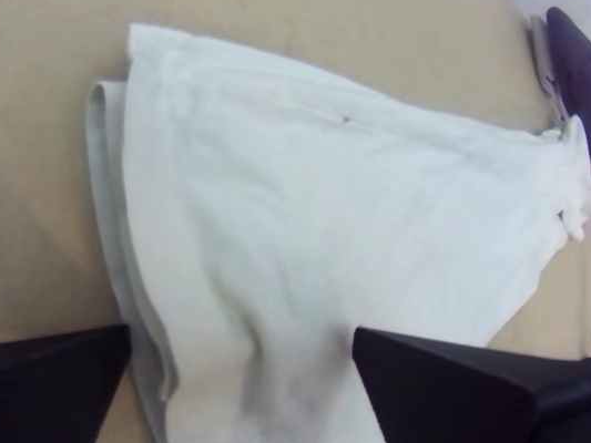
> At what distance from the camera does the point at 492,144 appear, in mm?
Around 247 millimeters
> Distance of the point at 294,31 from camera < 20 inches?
Yes
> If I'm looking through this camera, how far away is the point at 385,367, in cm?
Around 9.3 centimeters
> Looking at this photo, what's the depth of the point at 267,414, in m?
Around 0.120 meters
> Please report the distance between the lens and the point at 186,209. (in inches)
Around 4.3 inches
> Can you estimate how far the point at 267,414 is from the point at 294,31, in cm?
Around 16.6 centimeters
